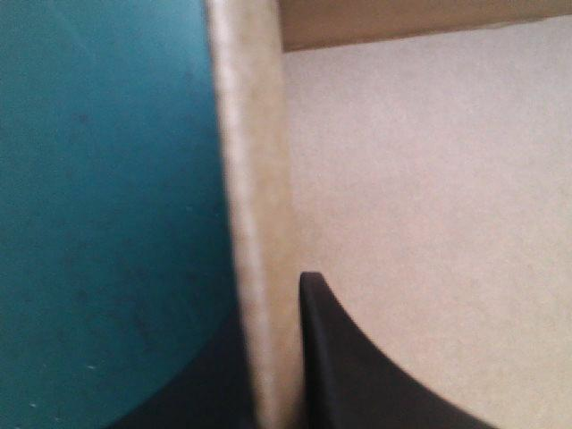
The z-distance from the camera to the point at [323, 339] is 3 inches.
Straight-line distance, the point at [314, 312] to the point at [199, 373]: 1 inch.
From the viewpoint of this photo, the point at [222, 366] is 3 inches away.
The point at [222, 336] sits 3 inches from the camera.
Looking through the camera, the point at [199, 373] is about 3 inches away.
The z-distance from the camera to the point at [314, 312] is 4 inches.
For the point at [166, 375] versus the point at [421, 406], the deeper object is the point at [166, 375].
